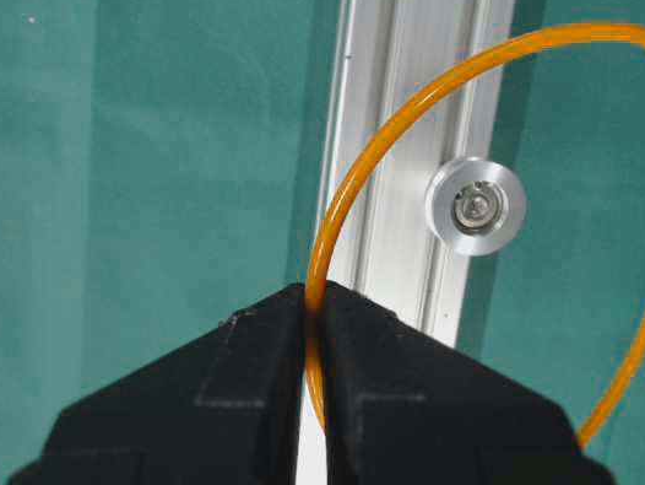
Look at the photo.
Pixel (386, 295) closer than 0.46 m to the lens? Yes or no?
Answer:
yes
More than 0.2 m between the camera and pixel (61, 296)? Yes or no?
Answer:
yes
Estimate depth: pixel (36, 48). [metres]
Answer:
~0.308 m
How far would I have to move to get from pixel (492, 479) to pixel (386, 295) in a straight line in metres?
Answer:
~0.255 m
How much distance separates the camera from pixel (315, 42) in metres?
Answer:
~0.322 m
